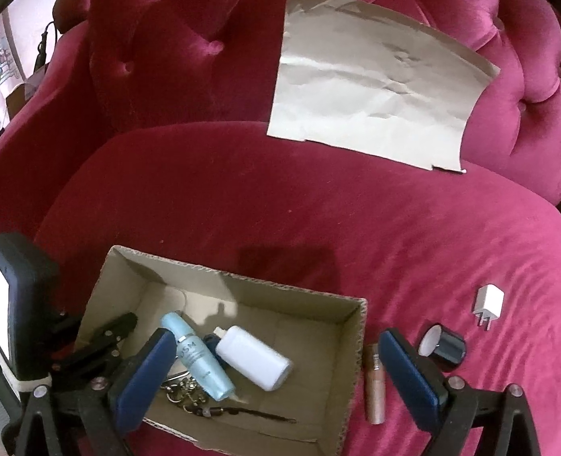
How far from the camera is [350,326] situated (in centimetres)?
16.6

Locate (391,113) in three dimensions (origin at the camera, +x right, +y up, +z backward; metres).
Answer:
(0.162, 0.173, -0.312)

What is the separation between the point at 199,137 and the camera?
0.355m

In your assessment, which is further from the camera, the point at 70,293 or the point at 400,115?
the point at 400,115

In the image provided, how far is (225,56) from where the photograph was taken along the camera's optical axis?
31.0 centimetres

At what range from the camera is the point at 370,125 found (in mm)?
320

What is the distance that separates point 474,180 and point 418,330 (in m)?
0.266

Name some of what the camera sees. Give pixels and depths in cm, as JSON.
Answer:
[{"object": "red velvet sofa seat", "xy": [284, 205], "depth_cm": 27.1}, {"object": "rose-gold tube", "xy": [375, 386], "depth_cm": 16.1}, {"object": "cardboard box", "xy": [354, 342], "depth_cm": 14.2}, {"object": "light blue bottle", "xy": [199, 362], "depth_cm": 16.1}, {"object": "black tape roll", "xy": [444, 346], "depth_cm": 15.4}, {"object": "small white plug", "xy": [488, 303], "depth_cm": 17.7}]

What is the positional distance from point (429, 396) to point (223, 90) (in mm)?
430

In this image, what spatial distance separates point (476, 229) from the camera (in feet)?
0.812

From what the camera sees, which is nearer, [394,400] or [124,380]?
[124,380]

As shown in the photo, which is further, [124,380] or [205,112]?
[205,112]

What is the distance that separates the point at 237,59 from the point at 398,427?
0.492 metres

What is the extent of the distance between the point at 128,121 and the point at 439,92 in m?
0.554

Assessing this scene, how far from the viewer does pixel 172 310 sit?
0.690ft

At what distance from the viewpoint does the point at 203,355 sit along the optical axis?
16.4 cm

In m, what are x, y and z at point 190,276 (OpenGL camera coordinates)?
(-0.070, -0.036, -0.182)

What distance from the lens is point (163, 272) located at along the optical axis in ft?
0.633
